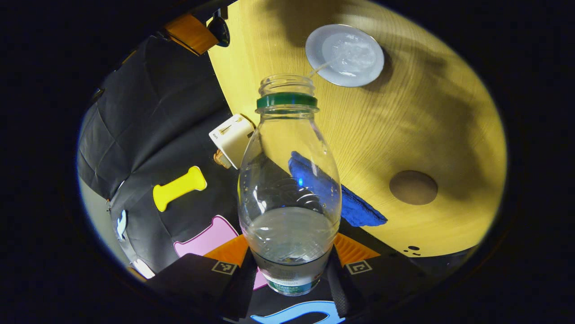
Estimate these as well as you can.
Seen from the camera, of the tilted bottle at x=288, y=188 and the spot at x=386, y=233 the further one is the spot at x=386, y=233.
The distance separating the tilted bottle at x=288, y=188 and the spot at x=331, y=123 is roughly 182 mm.
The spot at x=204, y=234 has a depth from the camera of 422 mm.
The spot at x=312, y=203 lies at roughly 74 mm from the camera.
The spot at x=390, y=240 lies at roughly 307 mm from the camera.
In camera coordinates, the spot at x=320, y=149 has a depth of 78 mm.
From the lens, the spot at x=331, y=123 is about 216 mm away.
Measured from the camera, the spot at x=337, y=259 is 77 mm away.
